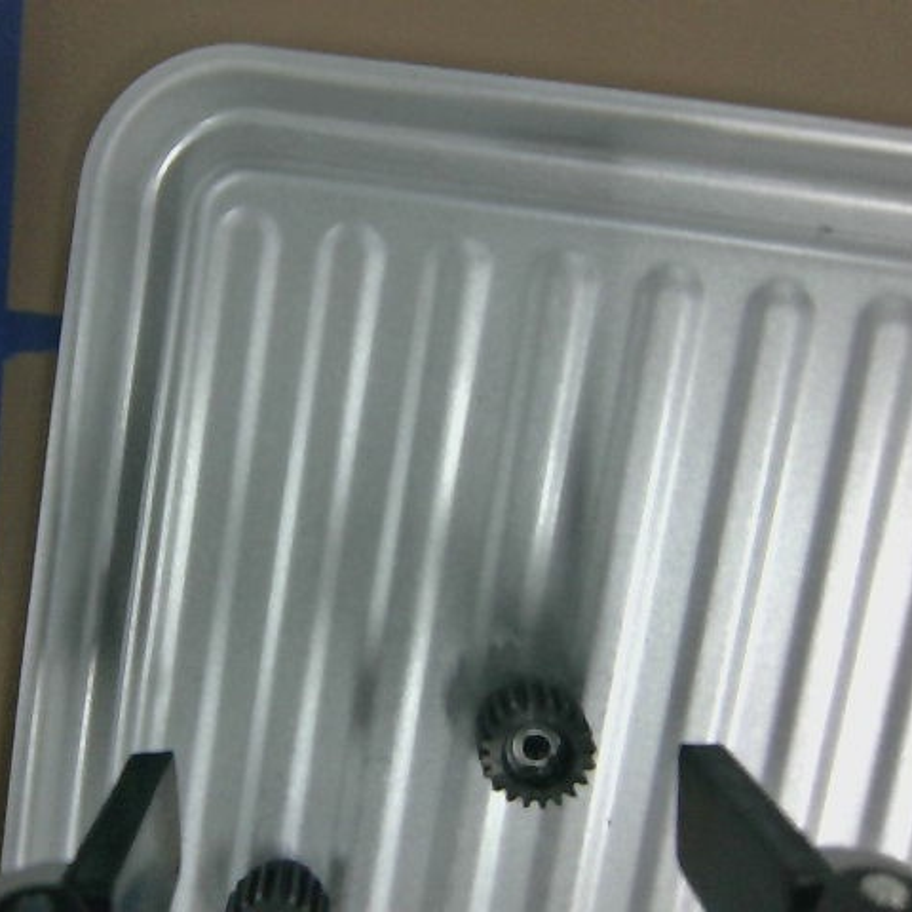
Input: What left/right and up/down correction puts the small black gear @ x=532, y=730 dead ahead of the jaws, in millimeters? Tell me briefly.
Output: 22 mm to the right and 5 mm up.
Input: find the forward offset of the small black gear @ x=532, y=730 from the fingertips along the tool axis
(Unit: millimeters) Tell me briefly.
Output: 9 mm forward.
